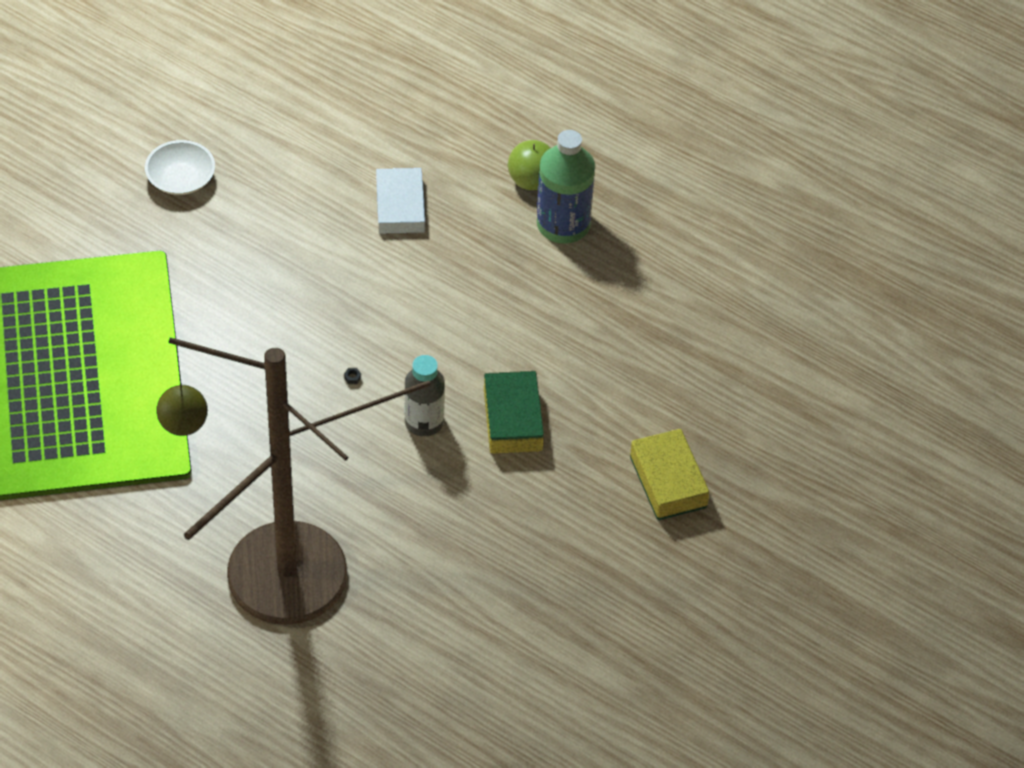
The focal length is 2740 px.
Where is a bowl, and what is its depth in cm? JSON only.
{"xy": [180, 167], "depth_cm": 357.7}
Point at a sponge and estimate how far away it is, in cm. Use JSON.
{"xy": [513, 412], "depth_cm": 331.9}
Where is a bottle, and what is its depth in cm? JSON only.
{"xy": [565, 190], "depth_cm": 344.4}
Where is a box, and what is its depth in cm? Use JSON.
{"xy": [400, 200], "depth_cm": 353.2}
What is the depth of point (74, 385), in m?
3.35
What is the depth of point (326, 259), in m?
3.50
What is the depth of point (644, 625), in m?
3.18
